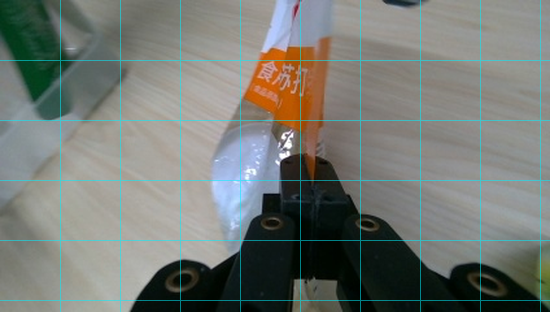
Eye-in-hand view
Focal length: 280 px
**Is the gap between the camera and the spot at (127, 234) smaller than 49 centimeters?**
yep

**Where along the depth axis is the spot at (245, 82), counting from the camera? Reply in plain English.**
27.9 centimeters from the camera.

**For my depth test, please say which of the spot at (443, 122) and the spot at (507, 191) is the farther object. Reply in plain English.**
That would be the spot at (443, 122).

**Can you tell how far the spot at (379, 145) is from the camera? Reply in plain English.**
The spot at (379, 145) sits about 21.1 centimeters away.

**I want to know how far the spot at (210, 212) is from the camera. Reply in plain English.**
The depth is 22.8 centimeters.

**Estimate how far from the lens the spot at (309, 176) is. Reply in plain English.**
Close to 9.1 centimeters.

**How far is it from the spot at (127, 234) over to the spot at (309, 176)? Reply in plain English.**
Around 21.2 centimeters.

